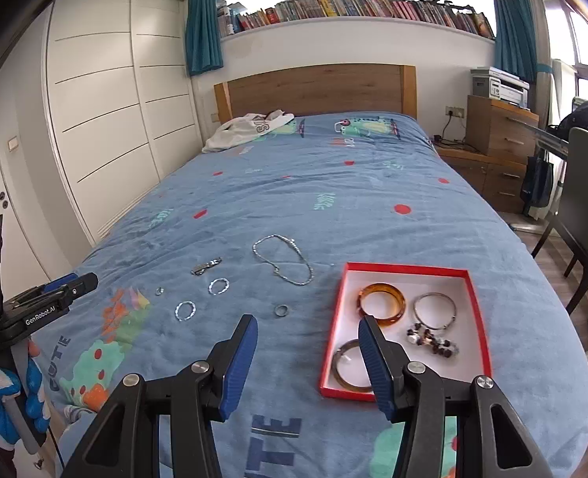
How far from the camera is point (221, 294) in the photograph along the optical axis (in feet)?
1.33

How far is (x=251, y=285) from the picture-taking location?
408mm

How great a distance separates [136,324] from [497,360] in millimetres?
594

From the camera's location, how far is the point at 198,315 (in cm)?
37.5

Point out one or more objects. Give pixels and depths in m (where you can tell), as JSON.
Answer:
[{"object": "amber bangle", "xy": [381, 288]}, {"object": "dark bangle", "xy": [340, 379]}, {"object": "red box", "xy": [404, 268], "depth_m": 0.347}, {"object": "charm bracelet", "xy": [428, 340]}]

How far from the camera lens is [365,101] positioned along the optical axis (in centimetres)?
153.0

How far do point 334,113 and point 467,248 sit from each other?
1.56 meters

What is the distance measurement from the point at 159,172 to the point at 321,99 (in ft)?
4.24

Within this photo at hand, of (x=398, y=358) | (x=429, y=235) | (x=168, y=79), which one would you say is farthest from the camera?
(x=168, y=79)

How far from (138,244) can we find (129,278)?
0.15m

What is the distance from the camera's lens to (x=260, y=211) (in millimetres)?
621

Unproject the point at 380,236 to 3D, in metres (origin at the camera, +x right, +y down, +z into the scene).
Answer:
(0.177, -0.007, 0.476)

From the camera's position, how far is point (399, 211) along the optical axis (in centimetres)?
55.2

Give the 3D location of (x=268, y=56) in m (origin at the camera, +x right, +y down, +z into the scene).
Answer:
(-0.224, -1.441, 1.516)

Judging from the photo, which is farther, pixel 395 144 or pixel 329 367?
pixel 395 144

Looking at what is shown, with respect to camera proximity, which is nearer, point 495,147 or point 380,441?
point 380,441

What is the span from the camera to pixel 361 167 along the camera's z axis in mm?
827

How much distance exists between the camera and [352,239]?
0.48m
